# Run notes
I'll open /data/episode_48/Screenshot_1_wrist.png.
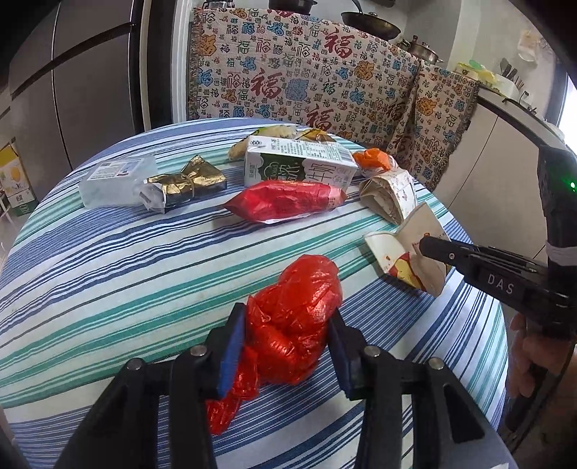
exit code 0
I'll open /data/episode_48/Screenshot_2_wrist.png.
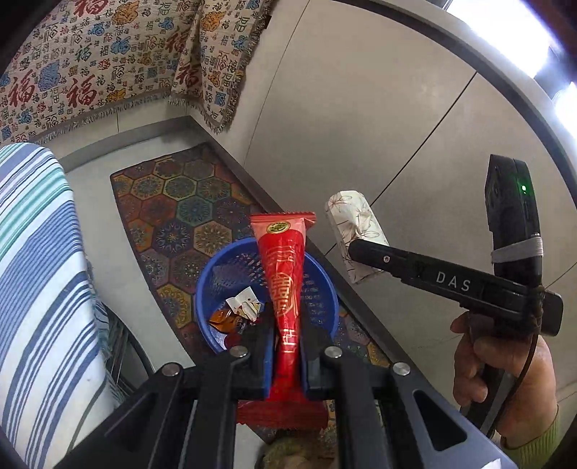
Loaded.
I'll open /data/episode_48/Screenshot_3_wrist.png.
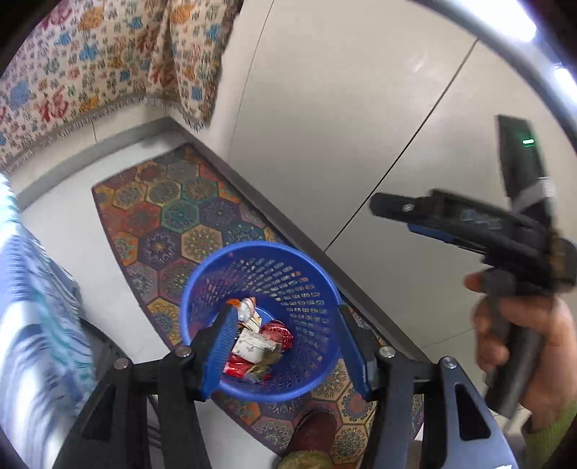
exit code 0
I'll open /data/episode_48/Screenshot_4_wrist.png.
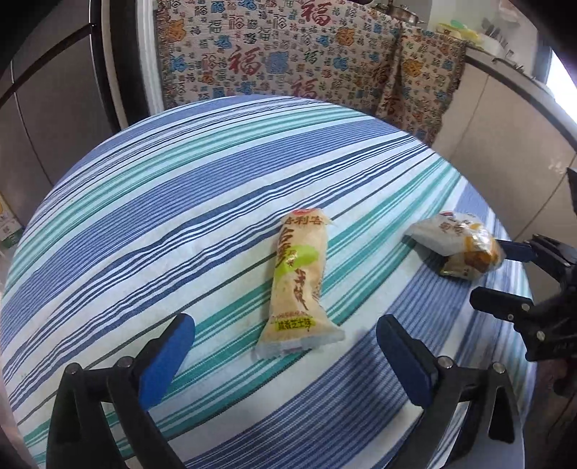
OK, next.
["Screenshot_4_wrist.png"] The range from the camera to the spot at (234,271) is 13.7 centimetres.
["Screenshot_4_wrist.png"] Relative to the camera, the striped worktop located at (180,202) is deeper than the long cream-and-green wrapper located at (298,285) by 5.8 centimetres.
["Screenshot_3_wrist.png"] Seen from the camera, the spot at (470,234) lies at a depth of 8.6 centimetres.
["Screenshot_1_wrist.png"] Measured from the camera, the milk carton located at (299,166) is 22.0 centimetres away.
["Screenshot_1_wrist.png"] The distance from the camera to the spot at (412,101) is 71.6 centimetres.
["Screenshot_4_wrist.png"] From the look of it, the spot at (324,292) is 13.4 centimetres from the camera.
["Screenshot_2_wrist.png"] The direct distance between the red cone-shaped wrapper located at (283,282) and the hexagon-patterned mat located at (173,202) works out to 71.5 centimetres.
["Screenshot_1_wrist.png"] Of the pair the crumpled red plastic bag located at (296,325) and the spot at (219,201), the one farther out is the spot at (219,201).
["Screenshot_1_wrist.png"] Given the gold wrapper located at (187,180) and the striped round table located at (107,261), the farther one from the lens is the gold wrapper.
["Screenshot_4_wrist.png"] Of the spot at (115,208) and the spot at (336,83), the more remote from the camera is the spot at (336,83).
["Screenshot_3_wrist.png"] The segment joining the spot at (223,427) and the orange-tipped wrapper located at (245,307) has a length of 30.9 centimetres.
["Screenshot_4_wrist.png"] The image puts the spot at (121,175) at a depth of 18.5 centimetres.
